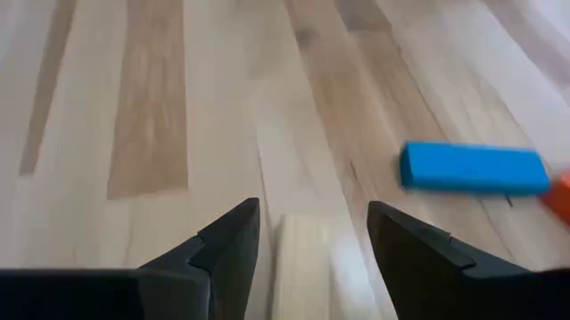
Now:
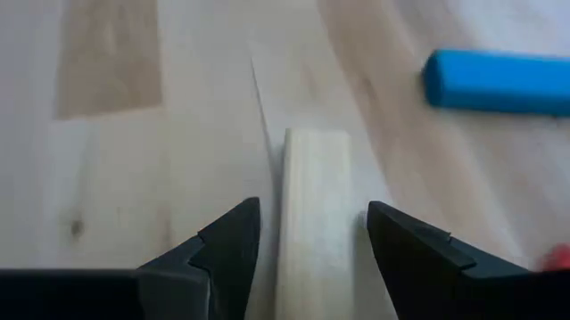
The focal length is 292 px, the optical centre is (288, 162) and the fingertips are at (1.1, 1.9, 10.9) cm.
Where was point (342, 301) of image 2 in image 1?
out of view
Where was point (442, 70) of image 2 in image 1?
[411, 160]
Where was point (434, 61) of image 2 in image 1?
[406, 152]
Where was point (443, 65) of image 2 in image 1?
[411, 156]
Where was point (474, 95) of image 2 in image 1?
[437, 182]
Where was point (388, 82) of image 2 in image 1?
[369, 166]
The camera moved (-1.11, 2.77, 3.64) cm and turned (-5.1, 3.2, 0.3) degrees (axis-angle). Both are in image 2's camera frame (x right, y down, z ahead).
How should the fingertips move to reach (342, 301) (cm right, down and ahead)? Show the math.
Match in image 1: out of view, so can't triangulate
Depth by eye ≈ 9.6 cm
Right of the camera = (x - centre x) · depth / focal length = (342 - 288) · 9.6 / 292 = 1.8 cm
Down from the camera = (y - centre y) · depth / focal length = (301 - 162) · 9.6 / 292 = 4.6 cm
From the fingertips = (right, down, depth) - fingertips = (1.8, 4.6, 9.6) - (1.1, 1.9, 10.9) = (0.7, 2.7, -1.3) cm
If I closed now, would that point be between the fingertips? no
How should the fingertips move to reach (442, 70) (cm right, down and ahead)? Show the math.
Match in image 1: (411, 160)
Lens distortion: small
With the camera's turn undone = (411, 160) rotated by (5.1, -3.2, -0.3) degrees = (393, 134)
Parallax in y = 134 - 70 = 64 px
Pixels from centre = 134 - 162 = -28 px
Depth = (focal length · move down - pixels from centre · move ahead) / parallax = (292 · 2.77 - (-28) · 3.64) / 64 = (808.84 - (-101.92)) / 64 = 910.76 / 64 = 14.2 cm
Right of the camera = (x - centre x) · depth / focal length = (442 - 288) · 14.2 / 292 = 7.5 cm
Down from the camera = (y - centre y) · depth / focal length = (70 - 162) · 14.2 / 292 = -4.5 cm
From the fingertips = (right, down, depth) - fingertips = (7.5, -4.5, 14.2) - (1.1, 1.9, 10.9) = (6.4, -6.4, 3.3) cm
If I closed now, would that point be between the fingertips? no
